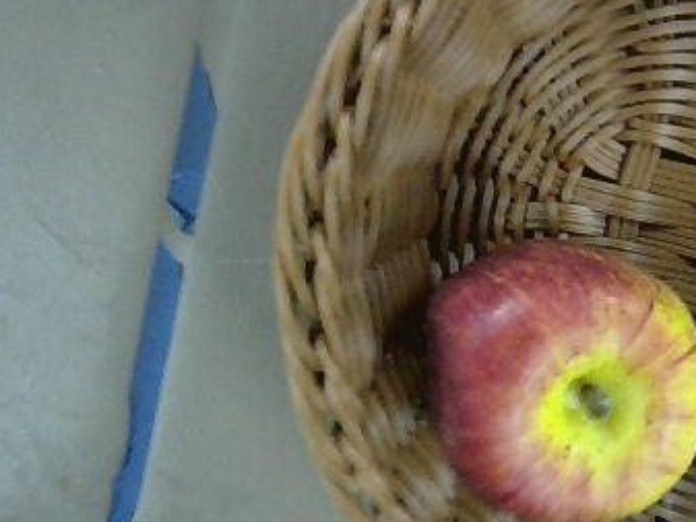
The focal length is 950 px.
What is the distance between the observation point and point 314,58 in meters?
0.28

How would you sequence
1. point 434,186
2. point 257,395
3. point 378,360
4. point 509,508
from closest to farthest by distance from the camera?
point 509,508
point 378,360
point 434,186
point 257,395

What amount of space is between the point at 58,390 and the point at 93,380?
1.1 centimetres

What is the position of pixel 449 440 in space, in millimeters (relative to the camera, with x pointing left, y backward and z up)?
(-24, -226, -43)

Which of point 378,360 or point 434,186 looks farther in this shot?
point 434,186

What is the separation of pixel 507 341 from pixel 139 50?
0.14 m

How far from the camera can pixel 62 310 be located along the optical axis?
0.30 m

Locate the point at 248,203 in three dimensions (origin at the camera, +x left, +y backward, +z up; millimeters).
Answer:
(29, -288, 17)

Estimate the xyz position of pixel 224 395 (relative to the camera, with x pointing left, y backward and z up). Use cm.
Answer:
(3.8, -29.9, -4.1)

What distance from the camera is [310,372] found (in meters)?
0.23

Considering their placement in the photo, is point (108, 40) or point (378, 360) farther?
point (108, 40)

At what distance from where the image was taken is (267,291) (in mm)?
292

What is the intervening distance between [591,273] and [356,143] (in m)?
0.06

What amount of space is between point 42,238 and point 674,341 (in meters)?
0.19

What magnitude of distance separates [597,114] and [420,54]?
0.228ft

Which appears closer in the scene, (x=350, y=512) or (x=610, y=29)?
(x=350, y=512)

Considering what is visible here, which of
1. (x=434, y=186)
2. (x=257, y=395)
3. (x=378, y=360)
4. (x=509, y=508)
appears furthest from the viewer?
(x=257, y=395)

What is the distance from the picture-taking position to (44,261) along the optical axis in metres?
0.30

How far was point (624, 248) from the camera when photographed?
0.27m

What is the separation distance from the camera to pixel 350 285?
237mm

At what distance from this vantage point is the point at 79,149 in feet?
0.95

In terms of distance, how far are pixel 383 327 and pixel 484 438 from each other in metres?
0.05

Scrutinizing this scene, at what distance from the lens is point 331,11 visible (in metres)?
0.28
